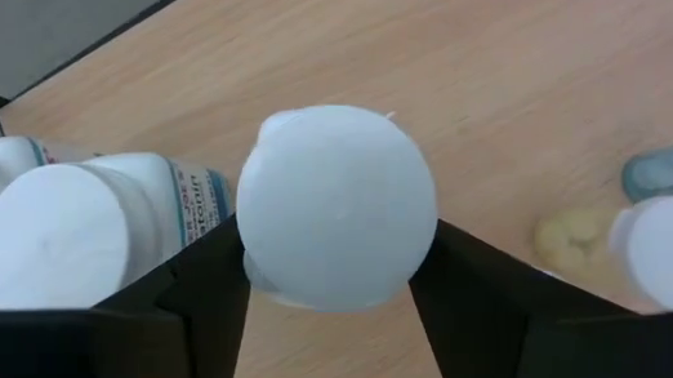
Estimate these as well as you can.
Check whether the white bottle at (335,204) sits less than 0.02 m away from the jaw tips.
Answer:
no
